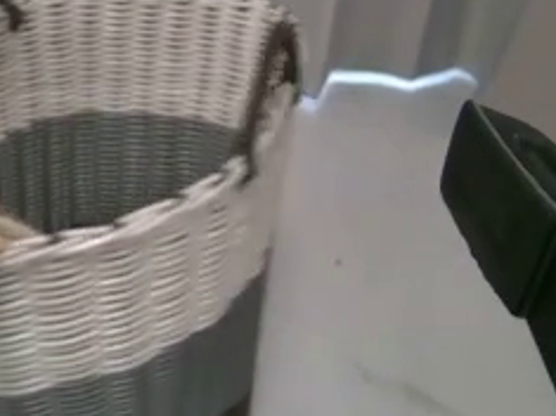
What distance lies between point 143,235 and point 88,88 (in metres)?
0.390

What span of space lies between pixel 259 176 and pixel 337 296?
0.589 meters

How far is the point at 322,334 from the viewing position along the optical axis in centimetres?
104.1

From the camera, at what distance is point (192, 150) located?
87.5cm

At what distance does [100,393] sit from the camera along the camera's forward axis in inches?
21.60

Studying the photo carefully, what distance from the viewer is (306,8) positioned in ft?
4.655

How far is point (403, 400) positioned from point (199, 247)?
55.1 centimetres

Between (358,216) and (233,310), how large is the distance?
66.2 centimetres

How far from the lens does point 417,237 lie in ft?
4.041

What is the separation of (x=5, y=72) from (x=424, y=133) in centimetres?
93.5

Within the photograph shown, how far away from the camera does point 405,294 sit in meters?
1.132

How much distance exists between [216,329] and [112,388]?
0.304 feet

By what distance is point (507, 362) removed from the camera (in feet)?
3.500

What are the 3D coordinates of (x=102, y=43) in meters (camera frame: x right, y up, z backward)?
(-0.183, 0.173, -0.778)

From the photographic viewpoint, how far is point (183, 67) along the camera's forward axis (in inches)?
32.51

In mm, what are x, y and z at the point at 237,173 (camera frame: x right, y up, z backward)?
(-27, 23, -503)

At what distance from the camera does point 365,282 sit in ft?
3.716

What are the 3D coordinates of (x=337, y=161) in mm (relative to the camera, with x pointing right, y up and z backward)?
(95, 81, -1360)
